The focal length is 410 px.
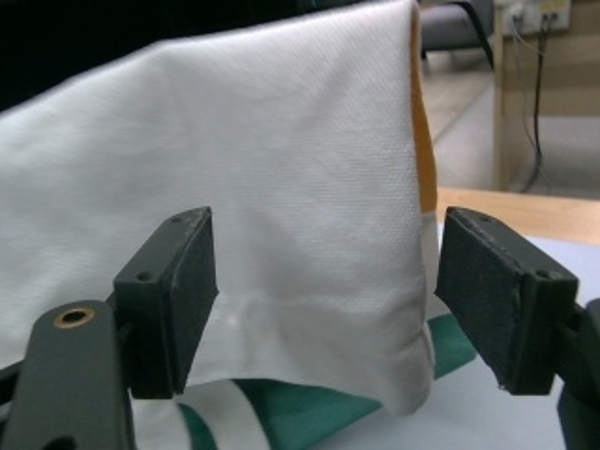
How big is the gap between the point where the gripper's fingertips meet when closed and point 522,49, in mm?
1393

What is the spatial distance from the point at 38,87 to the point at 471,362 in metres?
1.44

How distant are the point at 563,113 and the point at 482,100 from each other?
1323 mm

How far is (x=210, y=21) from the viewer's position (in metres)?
1.43

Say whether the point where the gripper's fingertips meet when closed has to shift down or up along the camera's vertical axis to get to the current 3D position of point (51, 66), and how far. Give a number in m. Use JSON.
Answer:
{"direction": "up", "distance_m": 0.494}

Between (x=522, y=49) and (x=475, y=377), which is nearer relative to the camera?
(x=475, y=377)

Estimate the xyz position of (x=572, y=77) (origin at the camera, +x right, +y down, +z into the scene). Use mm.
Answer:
(802, -433, 1179)

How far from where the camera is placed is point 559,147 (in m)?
1.80

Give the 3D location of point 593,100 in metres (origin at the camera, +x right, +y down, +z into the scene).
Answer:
(0.865, -0.367, 1.181)

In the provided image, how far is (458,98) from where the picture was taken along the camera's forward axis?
2598 mm

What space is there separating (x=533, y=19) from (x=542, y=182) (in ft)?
2.25

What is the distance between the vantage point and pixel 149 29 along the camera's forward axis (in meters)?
1.42

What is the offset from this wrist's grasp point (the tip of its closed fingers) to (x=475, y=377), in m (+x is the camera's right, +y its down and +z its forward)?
(0.090, 0.080, 0.117)

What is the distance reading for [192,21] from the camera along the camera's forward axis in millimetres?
1442

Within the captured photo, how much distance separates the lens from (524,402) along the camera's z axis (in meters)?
0.21

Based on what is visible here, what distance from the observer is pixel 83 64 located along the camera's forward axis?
131.1cm

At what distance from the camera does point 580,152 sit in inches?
67.66

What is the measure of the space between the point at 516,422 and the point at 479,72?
3248 millimetres

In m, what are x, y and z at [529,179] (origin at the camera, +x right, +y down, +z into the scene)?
(0.942, -0.188, 1.652)

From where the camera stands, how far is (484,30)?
285.5cm

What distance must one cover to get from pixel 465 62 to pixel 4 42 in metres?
3.10

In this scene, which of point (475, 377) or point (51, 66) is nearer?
point (475, 377)

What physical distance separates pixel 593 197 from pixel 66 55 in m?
1.84
